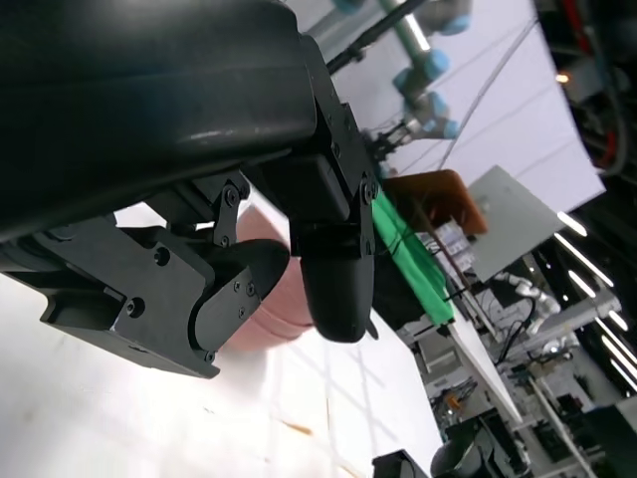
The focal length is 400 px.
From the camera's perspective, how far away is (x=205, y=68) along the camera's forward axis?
0.067 meters

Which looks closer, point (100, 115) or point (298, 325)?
point (100, 115)

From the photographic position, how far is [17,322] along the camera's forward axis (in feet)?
0.696

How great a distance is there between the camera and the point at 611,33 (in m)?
2.978

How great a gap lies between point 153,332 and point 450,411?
312.9cm

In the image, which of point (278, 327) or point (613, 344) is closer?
point (278, 327)

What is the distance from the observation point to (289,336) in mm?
327

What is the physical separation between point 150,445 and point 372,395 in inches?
14.92

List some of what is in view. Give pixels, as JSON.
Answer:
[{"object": "pink bowls", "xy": [278, 300]}]

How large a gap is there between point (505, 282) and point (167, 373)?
2.982m

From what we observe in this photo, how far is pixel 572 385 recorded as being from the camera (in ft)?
16.297

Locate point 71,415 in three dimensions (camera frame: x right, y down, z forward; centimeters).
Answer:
(-13.4, 9.4, 20.8)

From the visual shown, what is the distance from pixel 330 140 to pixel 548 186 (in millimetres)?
2680

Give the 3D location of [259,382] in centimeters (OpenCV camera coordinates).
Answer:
(-5.9, 13.2, 36.1)

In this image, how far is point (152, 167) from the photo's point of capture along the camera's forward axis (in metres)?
0.063

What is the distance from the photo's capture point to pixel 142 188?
65 mm

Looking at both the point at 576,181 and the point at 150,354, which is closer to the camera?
the point at 150,354

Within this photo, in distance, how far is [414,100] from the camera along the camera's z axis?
1305 millimetres
